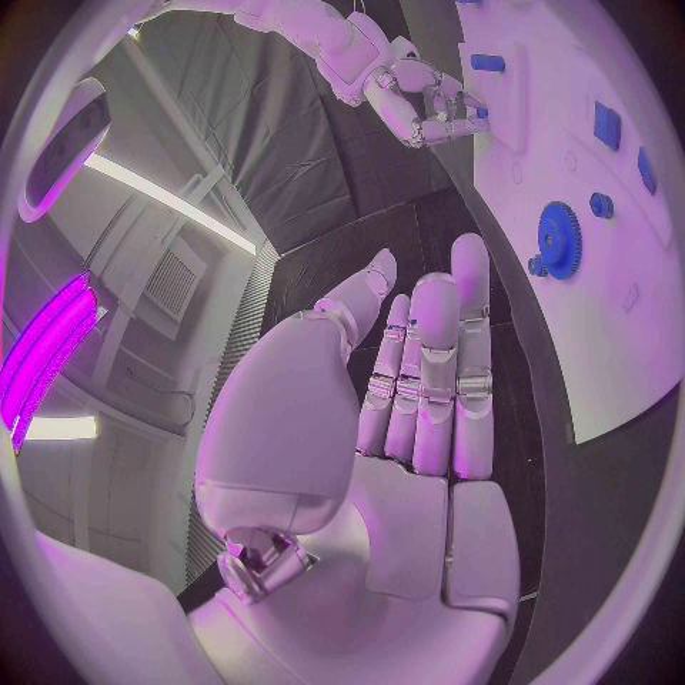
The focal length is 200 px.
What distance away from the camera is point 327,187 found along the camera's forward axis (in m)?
1.05

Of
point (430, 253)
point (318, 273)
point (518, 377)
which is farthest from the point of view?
point (318, 273)

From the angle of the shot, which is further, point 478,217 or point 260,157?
point 260,157

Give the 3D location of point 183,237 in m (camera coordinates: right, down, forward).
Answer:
(-1.494, -0.776, 1.290)

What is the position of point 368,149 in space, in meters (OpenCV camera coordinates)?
(0.122, -0.889, 0.889)

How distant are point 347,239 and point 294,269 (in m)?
0.39

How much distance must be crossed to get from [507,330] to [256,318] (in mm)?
1353

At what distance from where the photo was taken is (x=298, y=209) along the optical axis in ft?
3.76

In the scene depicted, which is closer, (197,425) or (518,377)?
(518,377)

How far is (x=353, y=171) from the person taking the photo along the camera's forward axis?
0.99 meters

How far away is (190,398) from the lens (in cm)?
119.8

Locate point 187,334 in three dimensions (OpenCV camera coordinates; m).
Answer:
(-1.362, -0.064, 1.323)

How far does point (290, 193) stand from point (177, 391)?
57.73 inches

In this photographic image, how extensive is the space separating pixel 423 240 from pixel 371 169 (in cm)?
48.9

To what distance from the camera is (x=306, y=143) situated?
84.6 cm

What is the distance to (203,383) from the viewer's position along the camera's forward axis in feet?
4.10

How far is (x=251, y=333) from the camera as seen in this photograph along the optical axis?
115.1 cm

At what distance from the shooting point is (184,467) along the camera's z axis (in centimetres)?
103.9

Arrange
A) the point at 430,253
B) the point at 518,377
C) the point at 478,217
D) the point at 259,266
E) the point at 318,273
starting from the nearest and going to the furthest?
1. the point at 478,217
2. the point at 518,377
3. the point at 430,253
4. the point at 318,273
5. the point at 259,266

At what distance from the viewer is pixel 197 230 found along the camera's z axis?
4.733ft

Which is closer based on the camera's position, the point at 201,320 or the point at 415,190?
the point at 415,190

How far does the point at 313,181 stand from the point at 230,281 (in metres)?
1.23

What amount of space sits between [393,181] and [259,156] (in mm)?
821
